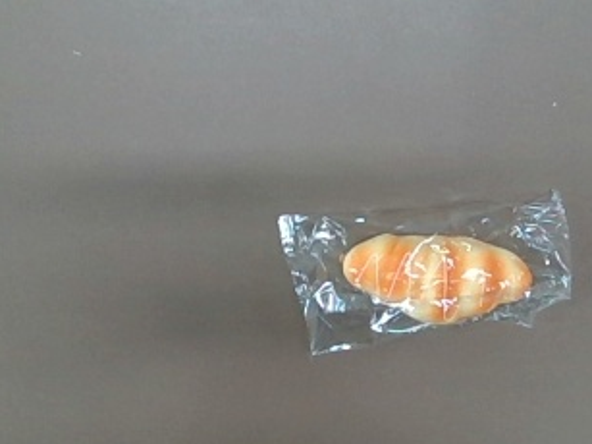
What's the z-distance of the point at [349, 431] from the camera? A rough figure will do. Spell it out.
fifty-eight centimetres
Estimate depth: the point at [467, 342]. A rough figure will do. Spell it out.
fifty-six centimetres
what is distance of the point at [81, 242] to the camera
A rough figure will do. Spell it out.
fifty-four centimetres
Give me the depth of the point at [405, 402]. A rough figure will do. Spell it out.
fifty-eight centimetres
Range to the point at [340, 33]? A rough figure will do. Spell it out.
fifty-one centimetres
Measure the point at [81, 242] to the point at [228, 361], straight line. A rough figure will do. Spell it out.
fourteen centimetres
How far away from the viewer does the point at [228, 361] sit? A rough figure will do. Spell it out.
fifty-seven centimetres
Distance of the point at [417, 238] from the lens? A rough figure will do. Spell it out.
fifty-three centimetres
